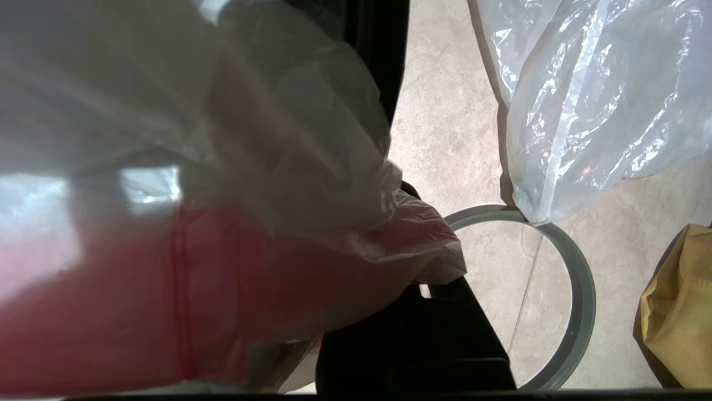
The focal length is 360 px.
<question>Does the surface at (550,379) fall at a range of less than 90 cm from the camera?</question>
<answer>yes</answer>
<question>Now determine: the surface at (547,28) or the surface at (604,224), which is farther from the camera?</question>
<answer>I think the surface at (604,224).</answer>
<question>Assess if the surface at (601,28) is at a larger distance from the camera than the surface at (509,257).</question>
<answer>no</answer>
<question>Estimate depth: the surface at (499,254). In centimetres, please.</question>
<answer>Estimated at 39.6 cm.</answer>
